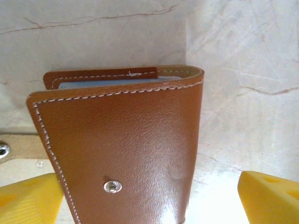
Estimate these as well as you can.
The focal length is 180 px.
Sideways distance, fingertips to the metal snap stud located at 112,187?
1.9 cm left.
